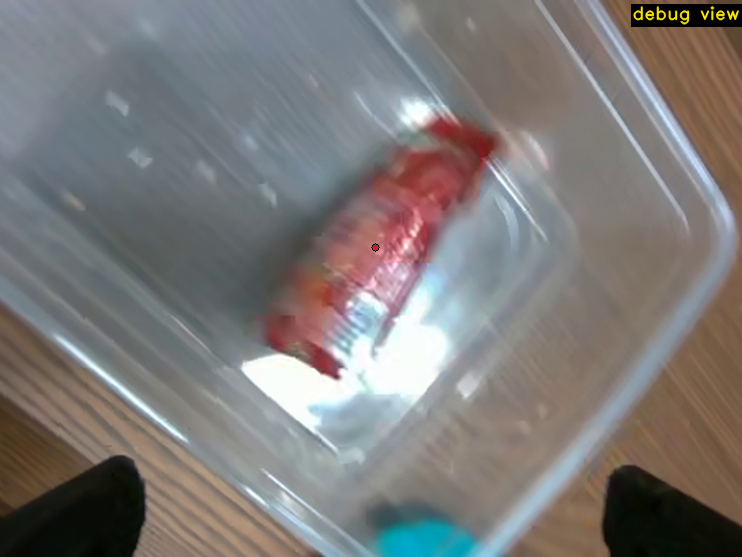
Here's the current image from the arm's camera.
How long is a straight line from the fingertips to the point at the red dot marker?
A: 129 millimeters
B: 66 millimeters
A: 129 millimeters
